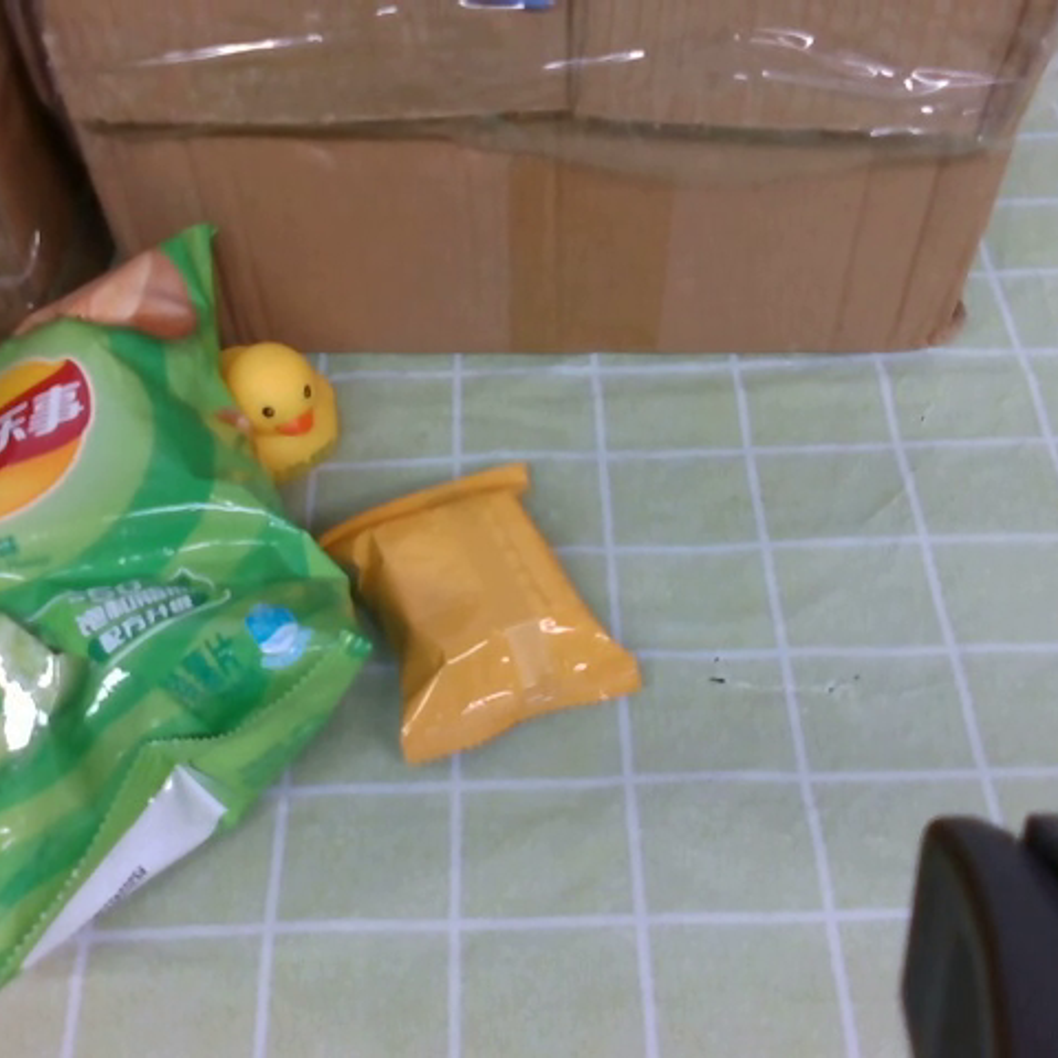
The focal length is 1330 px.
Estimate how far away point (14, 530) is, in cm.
33.5
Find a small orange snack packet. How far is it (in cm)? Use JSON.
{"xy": [499, 644], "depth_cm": 36.9}
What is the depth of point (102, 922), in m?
0.351
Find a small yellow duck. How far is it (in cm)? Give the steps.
Location: (283, 397)
Endpoints: (254, 345), (314, 464)
Span in the image = √((314 − 254)² + (464 − 345)²) = 133 px
Physical span ≈ 4.3 cm
Distance = focal length × physical span ÷ span in the image = 1330 × 4.3 ÷ 133 = 43.0 cm
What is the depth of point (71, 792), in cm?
32.6
